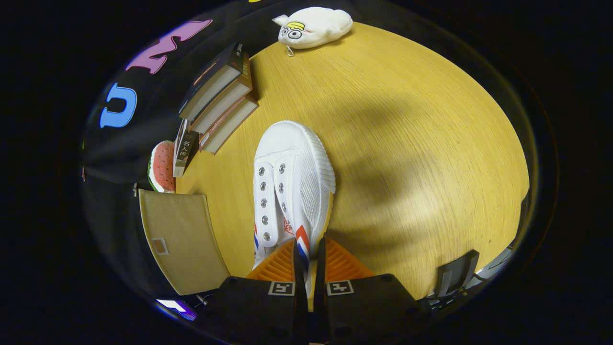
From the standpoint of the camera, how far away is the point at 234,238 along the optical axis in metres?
0.281

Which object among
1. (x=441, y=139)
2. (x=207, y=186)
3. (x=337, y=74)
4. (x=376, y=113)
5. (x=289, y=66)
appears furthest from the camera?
(x=207, y=186)

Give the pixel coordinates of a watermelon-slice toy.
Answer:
(162, 166)

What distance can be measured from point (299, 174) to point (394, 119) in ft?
0.474

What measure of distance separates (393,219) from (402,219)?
0.037ft

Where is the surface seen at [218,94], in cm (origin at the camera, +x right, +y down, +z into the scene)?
(-17.0, -17.7, 21.2)

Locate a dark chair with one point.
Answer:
(455, 275)

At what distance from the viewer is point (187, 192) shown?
0.413 m

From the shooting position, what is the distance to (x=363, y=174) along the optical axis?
18.0 centimetres

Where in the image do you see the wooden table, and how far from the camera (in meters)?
(407, 143), 0.157 meters

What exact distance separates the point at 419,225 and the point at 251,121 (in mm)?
341

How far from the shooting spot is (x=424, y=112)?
0.145 metres

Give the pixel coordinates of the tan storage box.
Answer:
(179,240)

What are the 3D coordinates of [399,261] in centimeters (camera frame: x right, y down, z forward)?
(11.2, 12.1, 14.9)

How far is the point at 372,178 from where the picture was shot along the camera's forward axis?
17.5 centimetres

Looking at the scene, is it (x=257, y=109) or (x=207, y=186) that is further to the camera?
(x=207, y=186)

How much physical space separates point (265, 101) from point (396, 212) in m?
0.311

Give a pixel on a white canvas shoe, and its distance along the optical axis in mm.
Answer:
(292, 177), 134 mm

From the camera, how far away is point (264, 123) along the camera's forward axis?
262 millimetres

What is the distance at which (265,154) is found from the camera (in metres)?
0.162

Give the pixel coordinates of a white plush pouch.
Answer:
[313,27]

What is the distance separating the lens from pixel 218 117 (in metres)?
0.263

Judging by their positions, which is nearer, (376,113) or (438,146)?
(438,146)
